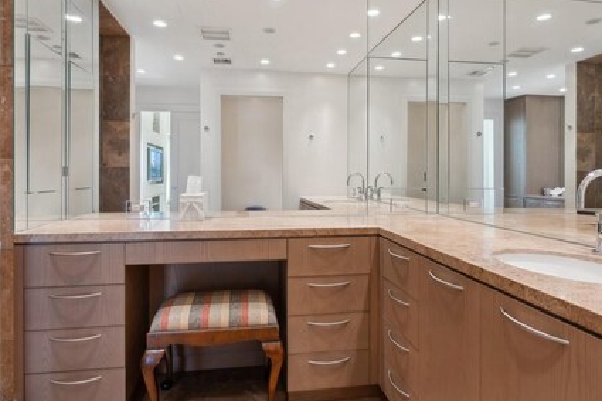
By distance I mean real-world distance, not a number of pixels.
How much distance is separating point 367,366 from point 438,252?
0.97 meters

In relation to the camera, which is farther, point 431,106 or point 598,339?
point 431,106

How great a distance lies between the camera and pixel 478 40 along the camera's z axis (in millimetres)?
2313

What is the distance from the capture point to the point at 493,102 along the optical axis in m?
2.16

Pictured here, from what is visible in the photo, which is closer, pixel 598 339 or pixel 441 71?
pixel 598 339

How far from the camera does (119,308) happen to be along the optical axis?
1.91 meters

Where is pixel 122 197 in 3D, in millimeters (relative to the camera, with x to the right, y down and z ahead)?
(-1170, -32, 2567)

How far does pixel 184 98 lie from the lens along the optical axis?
8.19 ft

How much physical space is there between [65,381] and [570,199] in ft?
8.25

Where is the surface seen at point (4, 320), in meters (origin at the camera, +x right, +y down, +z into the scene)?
(-1.34, 0.54, 1.85)

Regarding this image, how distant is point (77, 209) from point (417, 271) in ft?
7.11

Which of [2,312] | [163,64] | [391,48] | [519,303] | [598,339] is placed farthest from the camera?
[391,48]

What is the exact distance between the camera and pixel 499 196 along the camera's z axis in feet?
7.13

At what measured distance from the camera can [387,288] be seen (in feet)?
6.19

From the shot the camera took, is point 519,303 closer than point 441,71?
Yes

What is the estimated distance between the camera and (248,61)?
2916 millimetres

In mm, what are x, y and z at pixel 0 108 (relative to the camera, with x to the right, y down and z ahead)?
(-1409, -444, 1832)

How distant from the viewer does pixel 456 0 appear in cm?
237

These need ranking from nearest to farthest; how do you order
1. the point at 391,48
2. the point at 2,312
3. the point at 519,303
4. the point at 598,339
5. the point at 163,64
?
1. the point at 598,339
2. the point at 519,303
3. the point at 2,312
4. the point at 163,64
5. the point at 391,48

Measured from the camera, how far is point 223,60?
9.27ft

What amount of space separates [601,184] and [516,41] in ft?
3.19

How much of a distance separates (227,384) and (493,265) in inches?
70.9

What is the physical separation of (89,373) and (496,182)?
7.77 ft
